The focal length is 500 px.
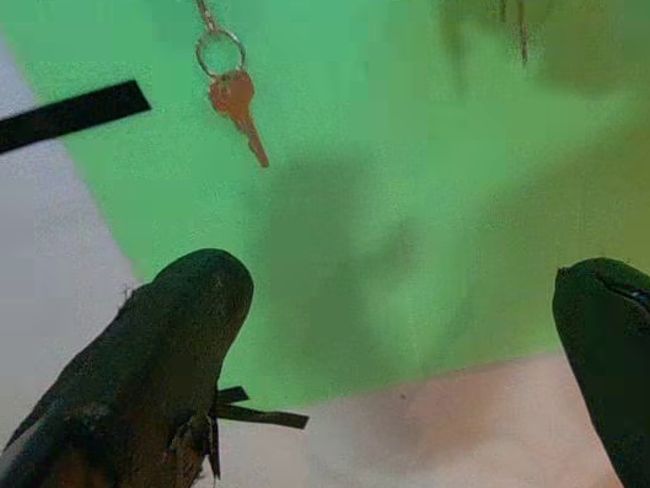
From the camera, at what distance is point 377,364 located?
1.189 feet

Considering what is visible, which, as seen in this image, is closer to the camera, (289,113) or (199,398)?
(199,398)

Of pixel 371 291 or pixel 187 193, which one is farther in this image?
pixel 371 291

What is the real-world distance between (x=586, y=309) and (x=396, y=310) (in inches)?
9.85

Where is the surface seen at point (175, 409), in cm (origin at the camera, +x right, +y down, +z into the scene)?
(-2.2, 2.4, 7.4)

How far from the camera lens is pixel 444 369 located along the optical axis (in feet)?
1.219

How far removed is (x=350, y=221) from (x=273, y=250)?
49mm

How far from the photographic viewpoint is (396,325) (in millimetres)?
342

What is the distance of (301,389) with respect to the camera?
371mm

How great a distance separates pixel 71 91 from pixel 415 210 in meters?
0.187

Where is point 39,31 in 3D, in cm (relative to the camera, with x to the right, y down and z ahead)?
(-12.5, -9.4, 22.5)

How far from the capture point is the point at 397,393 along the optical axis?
0.383 m

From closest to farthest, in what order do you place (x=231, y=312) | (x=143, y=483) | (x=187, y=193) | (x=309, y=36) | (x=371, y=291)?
(x=143, y=483), (x=231, y=312), (x=309, y=36), (x=187, y=193), (x=371, y=291)

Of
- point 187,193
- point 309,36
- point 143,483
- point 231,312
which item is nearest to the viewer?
point 143,483

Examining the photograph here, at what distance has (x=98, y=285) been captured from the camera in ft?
1.008

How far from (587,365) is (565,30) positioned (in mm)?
212

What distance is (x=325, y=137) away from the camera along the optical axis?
0.262 metres

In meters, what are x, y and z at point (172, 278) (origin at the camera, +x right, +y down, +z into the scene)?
(-0.026, 0.006, 0.088)

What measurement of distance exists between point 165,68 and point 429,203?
15.7 cm

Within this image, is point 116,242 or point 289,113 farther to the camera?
point 116,242

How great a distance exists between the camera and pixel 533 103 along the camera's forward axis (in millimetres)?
258

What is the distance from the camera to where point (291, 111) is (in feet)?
0.830

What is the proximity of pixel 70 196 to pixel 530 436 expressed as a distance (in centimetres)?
40.1
